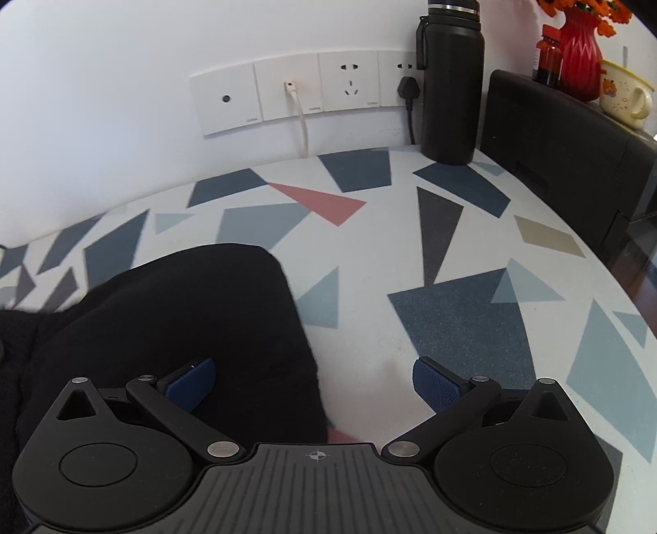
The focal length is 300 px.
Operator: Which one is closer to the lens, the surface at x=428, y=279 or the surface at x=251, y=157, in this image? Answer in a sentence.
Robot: Looking at the surface at x=428, y=279 and the surface at x=251, y=157, what sits nearer the lens is the surface at x=428, y=279.
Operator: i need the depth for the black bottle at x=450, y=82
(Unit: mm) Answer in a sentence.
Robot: Relative to the camera, the black bottle at x=450, y=82 sits at a depth of 293mm.
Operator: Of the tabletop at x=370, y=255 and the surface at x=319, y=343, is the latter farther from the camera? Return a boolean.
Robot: false
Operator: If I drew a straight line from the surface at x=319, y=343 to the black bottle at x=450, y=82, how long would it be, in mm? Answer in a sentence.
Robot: The black bottle at x=450, y=82 lies at a distance from the surface at x=319, y=343 of about 348mm.
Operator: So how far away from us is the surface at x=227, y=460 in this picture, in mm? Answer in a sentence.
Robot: Seen from the camera, the surface at x=227, y=460 lies at a depth of 54mm.
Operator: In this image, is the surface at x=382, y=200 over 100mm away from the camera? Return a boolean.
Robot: true
